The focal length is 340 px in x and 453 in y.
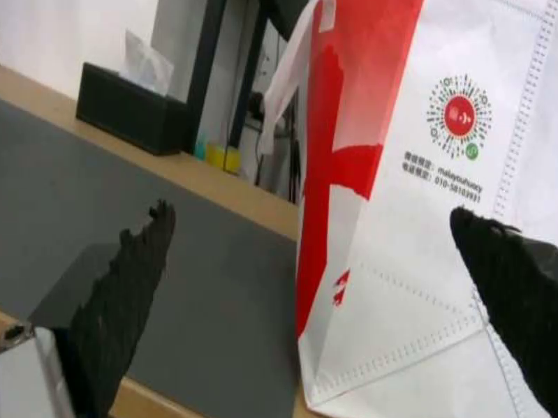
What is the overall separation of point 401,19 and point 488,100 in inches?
2.91

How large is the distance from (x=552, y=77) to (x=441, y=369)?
17.4 centimetres

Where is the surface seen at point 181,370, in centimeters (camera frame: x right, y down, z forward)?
(-7.2, 9.0, 24.9)

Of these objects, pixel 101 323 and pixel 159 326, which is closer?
pixel 101 323

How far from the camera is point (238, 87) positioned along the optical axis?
1.454 m

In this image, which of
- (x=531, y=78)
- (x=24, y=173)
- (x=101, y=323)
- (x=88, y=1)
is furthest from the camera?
(x=88, y=1)

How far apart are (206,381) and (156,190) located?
13.35 inches

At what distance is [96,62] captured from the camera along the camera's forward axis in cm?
92.6

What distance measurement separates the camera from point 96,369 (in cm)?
8.0

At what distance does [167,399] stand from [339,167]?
17.0cm

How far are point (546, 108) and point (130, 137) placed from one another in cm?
73.5

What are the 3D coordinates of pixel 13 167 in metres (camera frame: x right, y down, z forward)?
(-0.326, -0.039, 0.419)

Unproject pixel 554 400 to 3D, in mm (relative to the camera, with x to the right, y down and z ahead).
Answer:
(70, 36, 82)

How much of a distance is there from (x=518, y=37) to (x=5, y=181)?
0.504 meters

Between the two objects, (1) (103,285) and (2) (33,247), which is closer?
(1) (103,285)

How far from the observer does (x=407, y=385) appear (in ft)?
0.844

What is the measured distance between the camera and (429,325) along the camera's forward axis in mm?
250

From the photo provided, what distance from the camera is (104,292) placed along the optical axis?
0.083 m

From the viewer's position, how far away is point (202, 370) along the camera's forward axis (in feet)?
0.849

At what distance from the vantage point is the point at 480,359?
0.249m

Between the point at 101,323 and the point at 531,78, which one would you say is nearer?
the point at 101,323

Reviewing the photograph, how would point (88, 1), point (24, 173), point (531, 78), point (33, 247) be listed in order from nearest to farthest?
point (531, 78)
point (33, 247)
point (24, 173)
point (88, 1)

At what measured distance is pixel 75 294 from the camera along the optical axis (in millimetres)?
79
